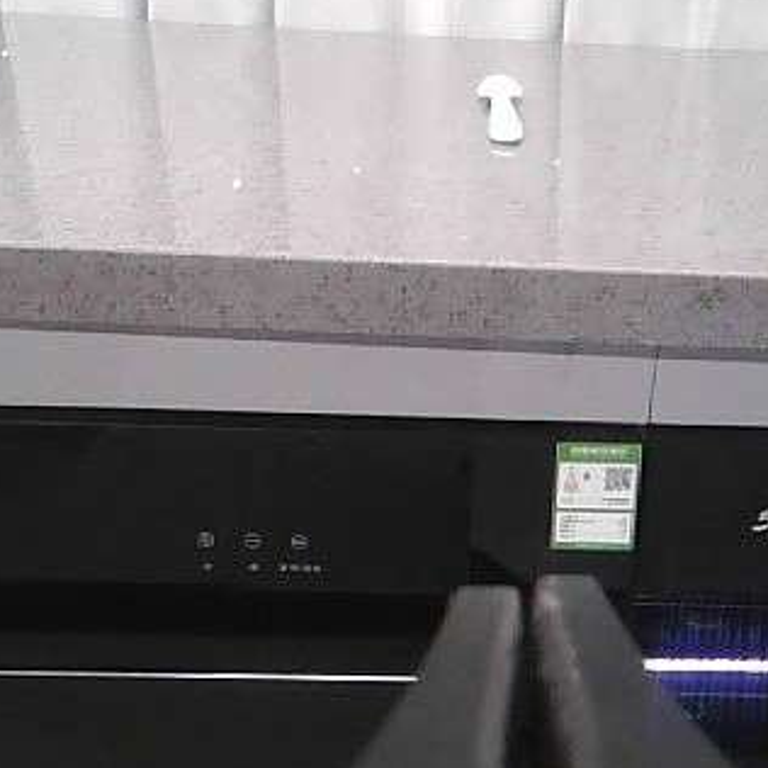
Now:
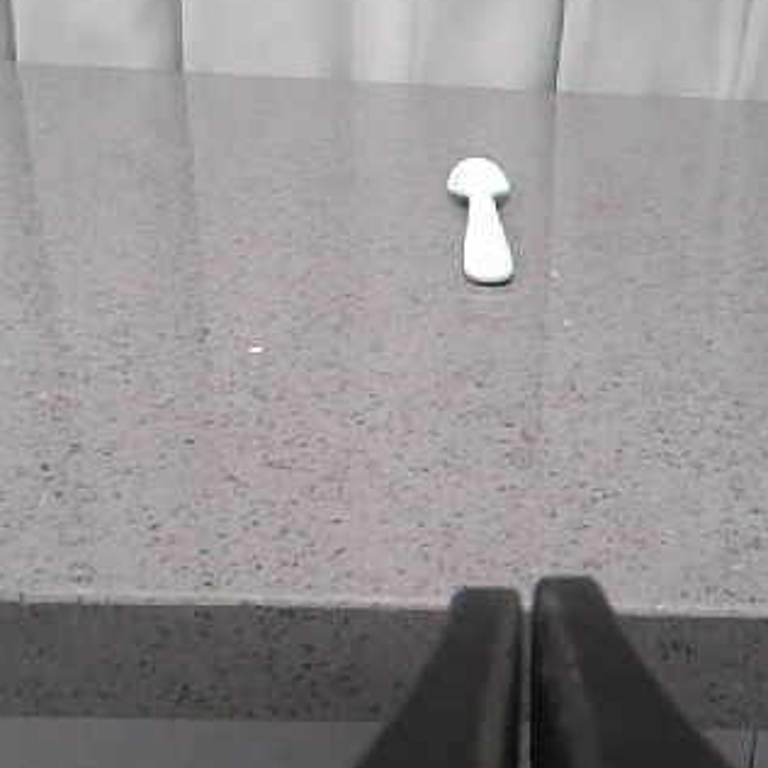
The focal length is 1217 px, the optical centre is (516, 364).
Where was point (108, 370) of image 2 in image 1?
[268, 175]
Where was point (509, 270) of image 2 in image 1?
[520, 136]
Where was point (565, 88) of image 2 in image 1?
[569, 40]
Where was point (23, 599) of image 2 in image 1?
[251, 255]
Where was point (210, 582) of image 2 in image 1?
[349, 252]
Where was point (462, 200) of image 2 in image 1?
[487, 100]
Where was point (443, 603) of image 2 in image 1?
[477, 263]
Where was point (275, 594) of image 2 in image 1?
[385, 256]
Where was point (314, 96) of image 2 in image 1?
[376, 43]
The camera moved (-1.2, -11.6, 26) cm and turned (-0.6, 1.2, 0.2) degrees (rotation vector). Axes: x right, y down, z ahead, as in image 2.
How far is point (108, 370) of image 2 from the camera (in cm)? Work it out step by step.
Same point in image 1: (268, 175)
Lens distortion: small
With the camera's turn undone = (268, 175) rotated by (0.6, -1.2, -0.2) degrees = (240, 162)
Shift in y = 162 − 370 = -208 px
Pixels from centre = 162 − 364 = -202 px
Depth = (focal length × move down − pixels from centre × move ahead) / shift = (1217 × (-11.6) − (-202) × 26) / (-208) = (-14117.2 − (-5252)) / (-208) = -8865.2 / (-208) = 42.6 cm
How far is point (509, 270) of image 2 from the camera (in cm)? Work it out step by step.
Same point in image 1: (520, 136)
Lens distortion: small
With the camera's turn undone = (520, 136) rotated by (0.6, -1.2, -0.2) degrees = (494, 123)
Shift in y = 123 − 270 = -147 px
Pixels from centre = 123 − 364 = -241 px
Depth = (focal length × move down − pixels from centre × move ahead) / shift = (1217 × (-11.6) − (-241) × 26) / (-147) = (-14117.2 − (-6266)) / (-147) = -7851.2 / (-147) = 53.4 cm
